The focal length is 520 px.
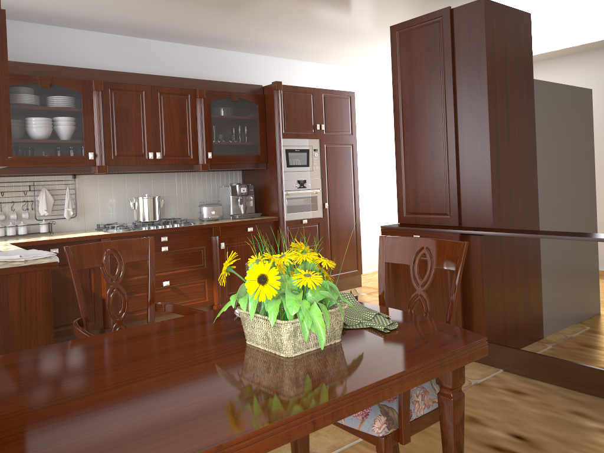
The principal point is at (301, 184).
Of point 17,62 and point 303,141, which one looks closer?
point 17,62

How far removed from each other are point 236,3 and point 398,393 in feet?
10.9

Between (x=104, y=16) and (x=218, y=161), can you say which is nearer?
(x=104, y=16)

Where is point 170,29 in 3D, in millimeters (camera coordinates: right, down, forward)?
(-1094, -1298, 4348)

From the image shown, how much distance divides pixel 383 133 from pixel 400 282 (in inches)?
130

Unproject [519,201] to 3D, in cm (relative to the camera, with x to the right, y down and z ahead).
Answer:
(140, 11, 336)

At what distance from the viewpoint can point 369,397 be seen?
0.97 m

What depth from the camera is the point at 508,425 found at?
7.72 ft

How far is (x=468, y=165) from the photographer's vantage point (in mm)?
3274

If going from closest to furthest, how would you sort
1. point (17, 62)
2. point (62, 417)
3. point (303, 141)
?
1. point (62, 417)
2. point (17, 62)
3. point (303, 141)

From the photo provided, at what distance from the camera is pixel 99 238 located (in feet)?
12.2

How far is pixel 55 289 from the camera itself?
356 centimetres

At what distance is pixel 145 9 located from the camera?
384 cm

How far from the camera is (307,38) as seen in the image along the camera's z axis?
483 cm

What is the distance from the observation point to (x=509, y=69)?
3.31 meters

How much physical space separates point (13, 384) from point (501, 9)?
3236mm

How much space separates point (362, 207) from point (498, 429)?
13.2 feet

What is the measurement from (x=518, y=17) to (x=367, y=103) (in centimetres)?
302

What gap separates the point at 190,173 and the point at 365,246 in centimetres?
246

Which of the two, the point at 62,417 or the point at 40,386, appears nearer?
the point at 62,417

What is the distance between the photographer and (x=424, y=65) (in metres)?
3.48

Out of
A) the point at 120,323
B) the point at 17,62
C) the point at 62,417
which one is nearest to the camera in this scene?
the point at 62,417

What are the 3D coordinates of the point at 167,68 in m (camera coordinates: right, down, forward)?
(-1.22, -1.05, 4.73)
